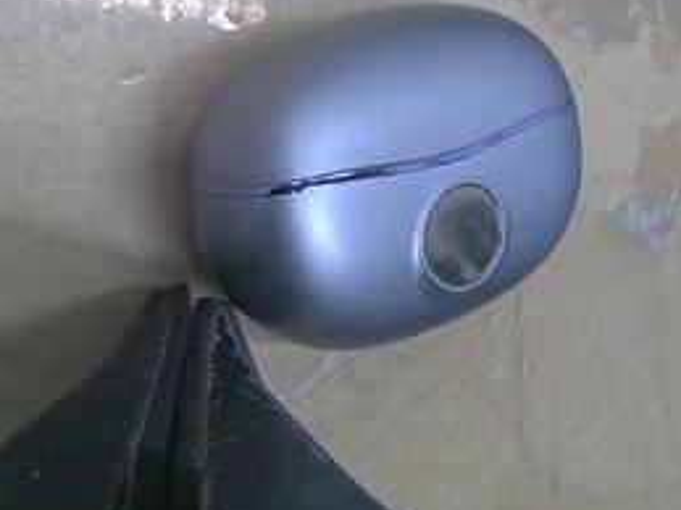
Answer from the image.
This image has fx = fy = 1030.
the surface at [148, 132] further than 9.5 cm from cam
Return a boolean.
true

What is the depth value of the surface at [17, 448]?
9.0 cm

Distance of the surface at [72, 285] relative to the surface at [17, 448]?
5.5 cm

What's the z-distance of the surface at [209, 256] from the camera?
14.1 cm

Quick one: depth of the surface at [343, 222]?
13.5 cm

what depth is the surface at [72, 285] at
14.3 cm

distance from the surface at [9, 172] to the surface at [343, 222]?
4.6 cm

